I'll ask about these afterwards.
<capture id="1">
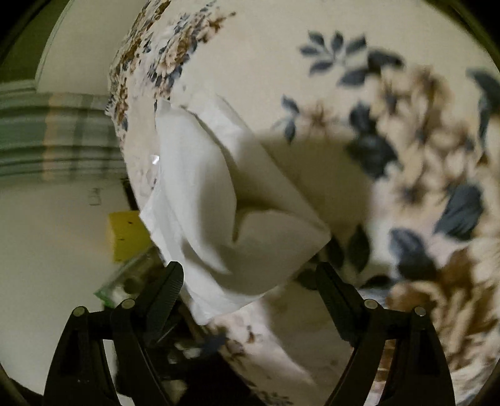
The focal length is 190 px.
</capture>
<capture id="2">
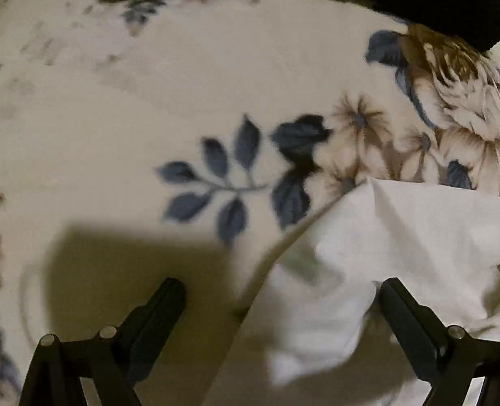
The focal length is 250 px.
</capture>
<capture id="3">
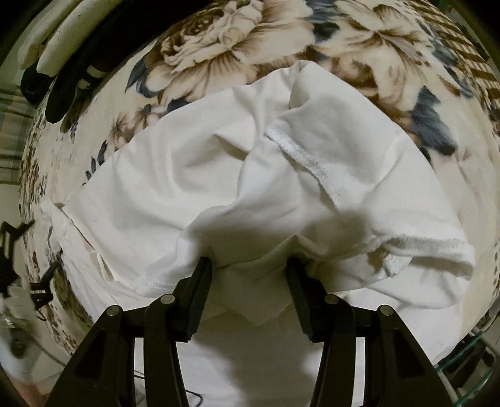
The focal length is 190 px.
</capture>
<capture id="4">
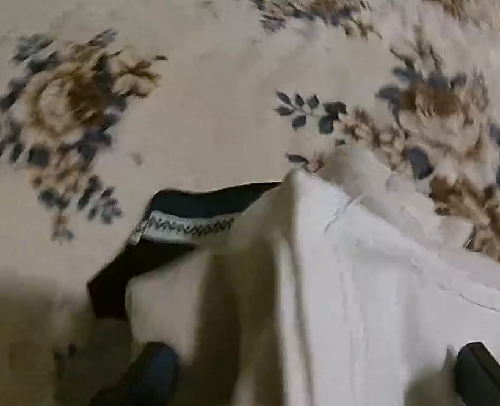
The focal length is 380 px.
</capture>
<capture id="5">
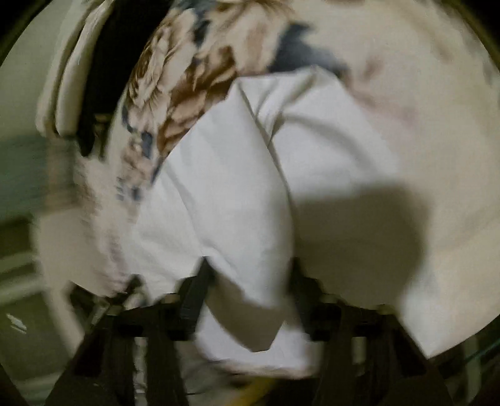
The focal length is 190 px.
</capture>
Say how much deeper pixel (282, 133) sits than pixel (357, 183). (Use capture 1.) 2.7 centimeters
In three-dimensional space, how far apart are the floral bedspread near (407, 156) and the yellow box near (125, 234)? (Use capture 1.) 118.3 centimeters
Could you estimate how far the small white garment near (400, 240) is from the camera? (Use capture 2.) 10.1 centimeters
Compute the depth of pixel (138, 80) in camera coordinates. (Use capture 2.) 11.6 centimeters
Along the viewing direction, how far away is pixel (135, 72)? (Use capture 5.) 22.2 centimeters
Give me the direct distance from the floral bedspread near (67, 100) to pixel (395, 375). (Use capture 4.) 33.4 centimeters
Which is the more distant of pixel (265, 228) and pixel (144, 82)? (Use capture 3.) Pixel (144, 82)
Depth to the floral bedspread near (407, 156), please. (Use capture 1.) 7.7 centimeters
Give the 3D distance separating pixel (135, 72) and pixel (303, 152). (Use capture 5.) 32.8 centimeters
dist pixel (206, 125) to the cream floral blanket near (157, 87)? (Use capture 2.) 3.9 centimeters
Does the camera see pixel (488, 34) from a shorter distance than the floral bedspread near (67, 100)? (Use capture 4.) No
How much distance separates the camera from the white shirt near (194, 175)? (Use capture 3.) 12.0 centimeters
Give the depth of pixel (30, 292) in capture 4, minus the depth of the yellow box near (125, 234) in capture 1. -69.8 centimeters
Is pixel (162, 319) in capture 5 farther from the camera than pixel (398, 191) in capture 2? No
